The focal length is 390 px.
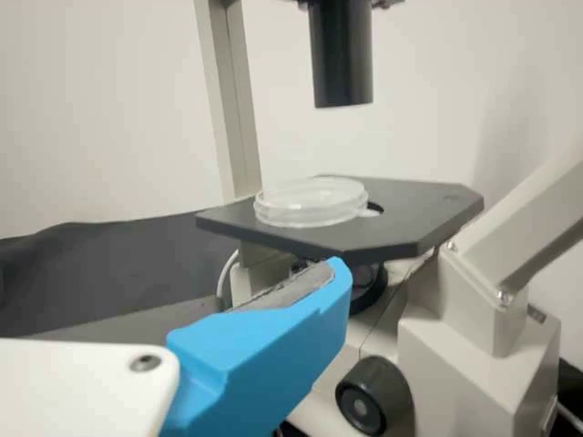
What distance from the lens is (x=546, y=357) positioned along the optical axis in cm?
24.9

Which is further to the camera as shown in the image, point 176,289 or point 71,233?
point 71,233

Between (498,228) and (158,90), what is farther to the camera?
(158,90)

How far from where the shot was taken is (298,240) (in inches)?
10.11

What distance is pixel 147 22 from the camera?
1.04 m

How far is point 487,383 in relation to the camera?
222 mm

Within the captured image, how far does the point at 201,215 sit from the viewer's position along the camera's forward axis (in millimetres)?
337

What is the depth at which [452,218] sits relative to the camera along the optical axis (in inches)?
10.65

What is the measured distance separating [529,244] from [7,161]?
124.5 centimetres

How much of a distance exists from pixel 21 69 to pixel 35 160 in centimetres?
23.2

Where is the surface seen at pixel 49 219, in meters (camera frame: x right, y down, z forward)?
(-0.689, 0.007, 1.140)

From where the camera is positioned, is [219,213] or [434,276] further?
[219,213]

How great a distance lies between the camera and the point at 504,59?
580mm

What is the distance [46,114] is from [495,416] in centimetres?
119.4

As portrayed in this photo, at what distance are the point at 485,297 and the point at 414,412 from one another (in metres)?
0.09

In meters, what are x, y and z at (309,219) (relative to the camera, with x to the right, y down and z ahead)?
(0.012, 0.002, 0.285)

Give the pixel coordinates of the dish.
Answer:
(311, 200)

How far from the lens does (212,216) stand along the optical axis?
0.33 meters
